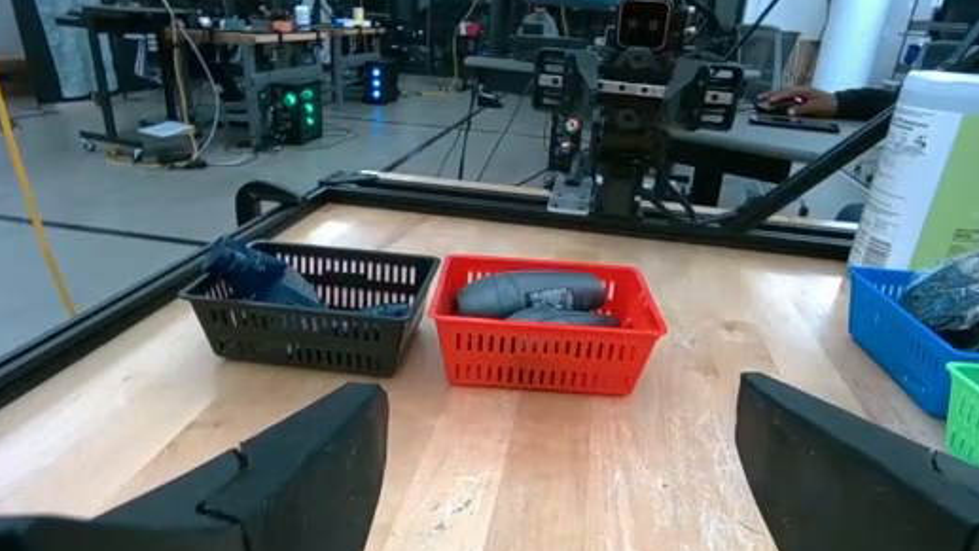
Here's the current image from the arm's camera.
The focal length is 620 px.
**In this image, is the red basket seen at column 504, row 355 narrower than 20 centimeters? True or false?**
True

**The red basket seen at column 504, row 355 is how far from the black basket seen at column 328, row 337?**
11.8 centimeters

